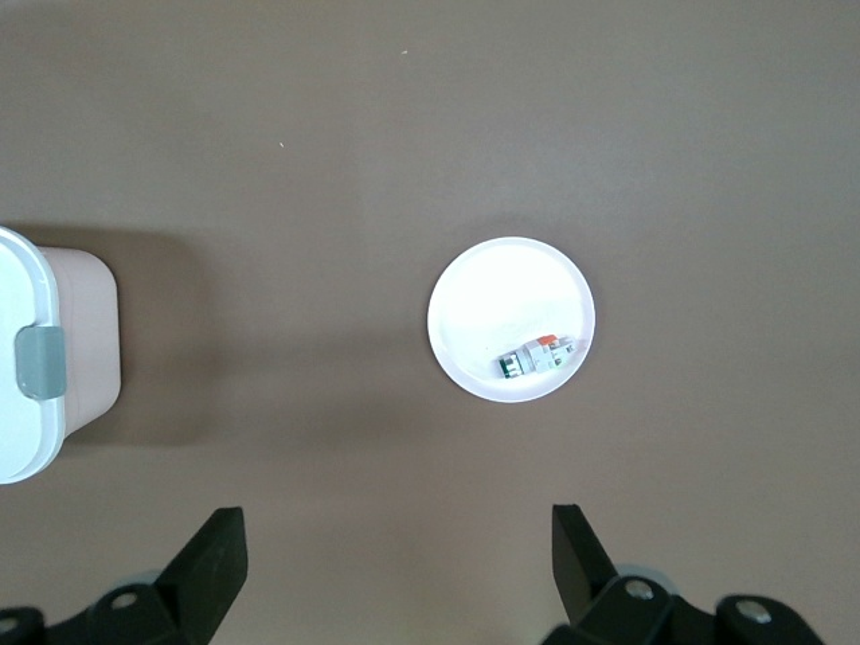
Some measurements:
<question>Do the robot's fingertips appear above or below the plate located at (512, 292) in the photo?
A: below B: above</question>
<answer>A: below</answer>
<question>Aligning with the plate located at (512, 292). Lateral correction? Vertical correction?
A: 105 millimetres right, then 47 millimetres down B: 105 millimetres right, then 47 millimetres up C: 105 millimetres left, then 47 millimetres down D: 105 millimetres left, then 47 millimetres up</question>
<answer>B: 105 millimetres right, then 47 millimetres up</answer>
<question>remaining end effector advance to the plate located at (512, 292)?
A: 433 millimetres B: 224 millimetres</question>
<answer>A: 433 millimetres</answer>
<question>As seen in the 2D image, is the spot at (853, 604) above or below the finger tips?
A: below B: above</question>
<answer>A: below</answer>
